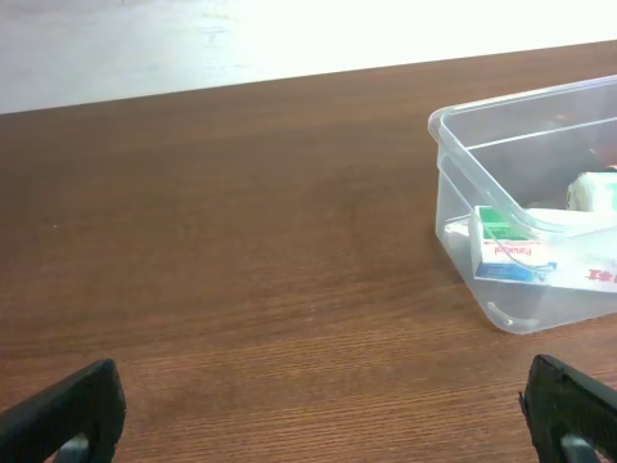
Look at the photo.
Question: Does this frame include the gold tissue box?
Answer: no

Question: The surface at (595,351) or the surface at (139,206), farther from camera?
Answer: surface at (139,206)

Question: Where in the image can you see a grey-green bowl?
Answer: not found

Question: What distance is the box at (577,252) from the camera at? In inches, please. Number only.
Answer: 8.7

Question: Give me the depth of the surface at (375,214). In inches, please. Number only.
Answer: 13.9

